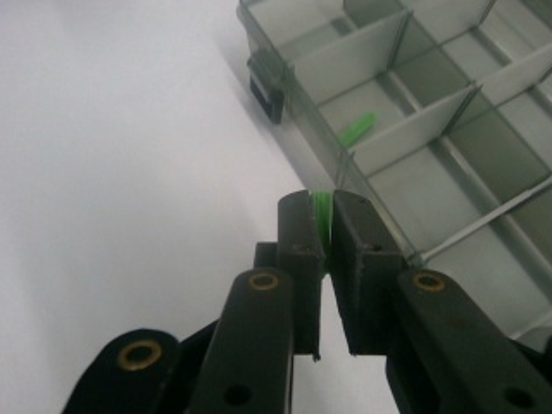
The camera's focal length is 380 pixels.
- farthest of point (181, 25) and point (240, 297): point (181, 25)
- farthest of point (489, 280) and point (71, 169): point (71, 169)
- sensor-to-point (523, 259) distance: 0.17 metres
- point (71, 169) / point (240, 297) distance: 0.17 metres
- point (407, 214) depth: 0.18 metres
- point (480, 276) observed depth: 0.17 metres
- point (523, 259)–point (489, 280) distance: 0.02 metres
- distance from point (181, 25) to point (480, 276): 0.21 metres
